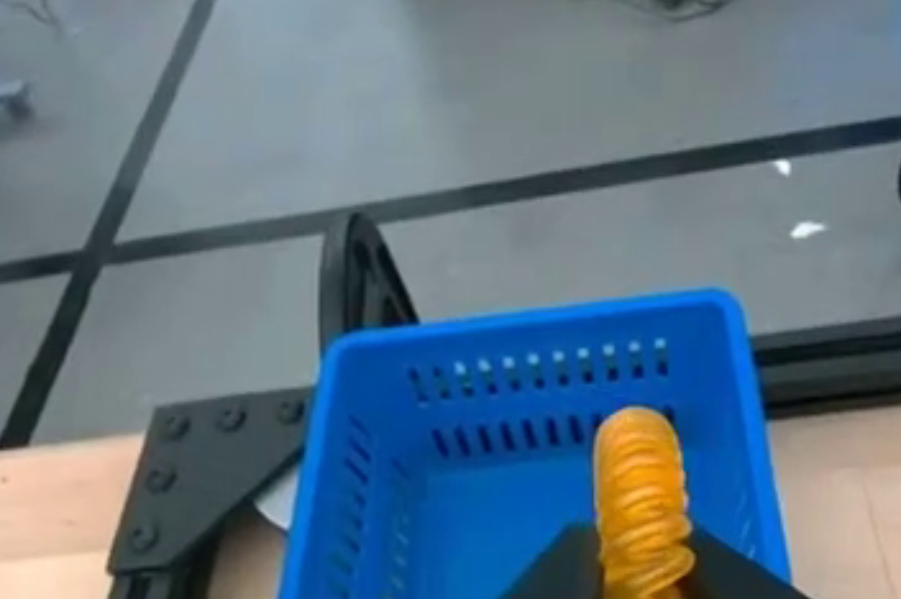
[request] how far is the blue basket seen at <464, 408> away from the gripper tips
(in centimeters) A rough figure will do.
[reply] The fingertips are 14 cm from the blue basket seen at <464, 408>.
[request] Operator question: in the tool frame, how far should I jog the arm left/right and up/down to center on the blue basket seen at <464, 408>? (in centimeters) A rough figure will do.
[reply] Aligning the claw with the blue basket seen at <464, 408> in the gripper's own frame takes 3 cm to the left and 3 cm down.
